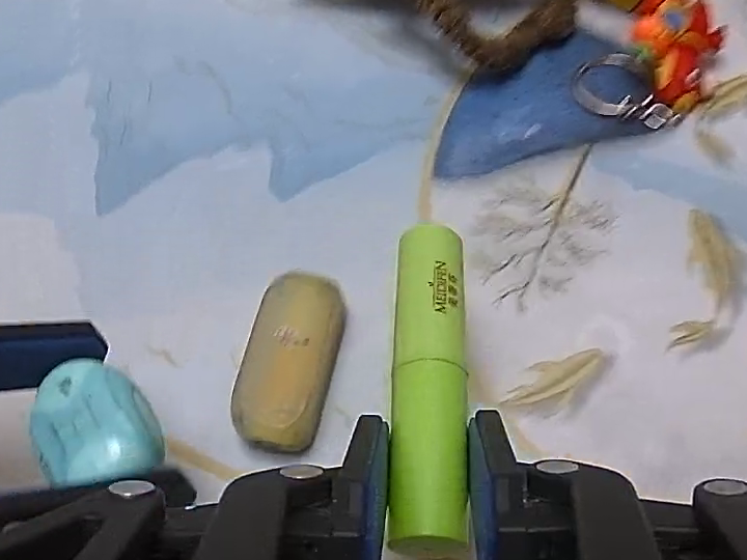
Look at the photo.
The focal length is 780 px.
If someone slid the orange keychain toy at (679, 45) over to the green tube at (430, 376), would it travel up or down in the frame? Format: JSON
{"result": "down"}
Is the tan oval case at (289, 376) narrow enough to fit in a gripper that opens to 11 mm? Format: JSON
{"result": false}
Tell me whether the green tube at (430, 376) has to head closer to the camera or farther from the camera to reach the orange keychain toy at (679, 45). Format: JSON
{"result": "farther"}
Taking the tan oval case at (289, 376) as the starting point, is the orange keychain toy at (679, 45) up or down in the frame? Format: JSON
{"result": "up"}
Which horizontal direction does the orange keychain toy at (679, 45) take toward the tan oval case at (289, 376) in this image, right or left? Format: JSON
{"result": "left"}
To get to the green tube at (430, 376), must the tan oval case at (289, 376) move right or left in the picture? Format: JSON
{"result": "right"}
